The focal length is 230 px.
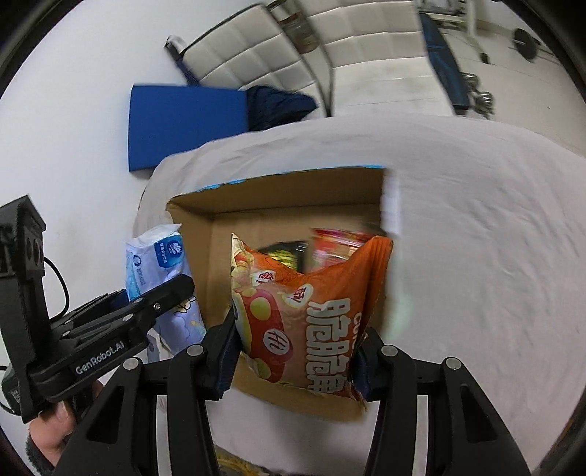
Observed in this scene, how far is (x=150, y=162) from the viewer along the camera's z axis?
51.4 cm

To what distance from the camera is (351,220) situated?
11.13 inches

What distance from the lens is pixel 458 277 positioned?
0.216 metres

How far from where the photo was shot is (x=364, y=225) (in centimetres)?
27.4

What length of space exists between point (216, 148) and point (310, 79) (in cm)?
53.9

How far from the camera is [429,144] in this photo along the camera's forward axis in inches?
9.26

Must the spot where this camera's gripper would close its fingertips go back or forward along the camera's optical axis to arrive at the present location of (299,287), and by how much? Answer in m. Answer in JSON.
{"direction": "back", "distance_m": 0.050}

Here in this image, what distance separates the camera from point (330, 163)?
0.300 meters

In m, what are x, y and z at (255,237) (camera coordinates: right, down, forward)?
(-0.055, -0.017, 0.348)

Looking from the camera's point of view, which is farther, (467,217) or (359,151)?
(359,151)

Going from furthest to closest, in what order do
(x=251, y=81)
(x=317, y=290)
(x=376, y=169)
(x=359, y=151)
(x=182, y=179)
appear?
(x=251, y=81) > (x=182, y=179) > (x=359, y=151) > (x=376, y=169) > (x=317, y=290)

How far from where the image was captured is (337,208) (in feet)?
0.958

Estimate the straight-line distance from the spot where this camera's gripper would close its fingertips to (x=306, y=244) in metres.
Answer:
0.179

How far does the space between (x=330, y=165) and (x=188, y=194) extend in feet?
0.678

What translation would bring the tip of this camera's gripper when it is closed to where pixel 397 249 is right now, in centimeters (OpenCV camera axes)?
(12.9, -3.5, 12.3)

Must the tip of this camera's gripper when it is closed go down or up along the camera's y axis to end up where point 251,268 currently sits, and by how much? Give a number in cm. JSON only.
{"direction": "up", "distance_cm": 2.8}

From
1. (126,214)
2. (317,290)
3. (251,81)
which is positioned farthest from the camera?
(251,81)

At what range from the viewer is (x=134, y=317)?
0.394ft

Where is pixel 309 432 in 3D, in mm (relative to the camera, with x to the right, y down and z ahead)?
(29, 294, 270)

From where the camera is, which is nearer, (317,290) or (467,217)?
(317,290)

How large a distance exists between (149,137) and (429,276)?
721 millimetres

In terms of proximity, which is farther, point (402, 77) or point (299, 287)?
point (402, 77)

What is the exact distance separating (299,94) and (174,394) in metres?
0.865

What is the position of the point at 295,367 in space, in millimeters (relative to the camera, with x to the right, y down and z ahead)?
(2, 49, 84)

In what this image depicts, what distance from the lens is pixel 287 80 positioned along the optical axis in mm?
675

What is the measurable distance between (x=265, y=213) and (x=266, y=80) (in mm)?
670

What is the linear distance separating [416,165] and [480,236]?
0.406 ft
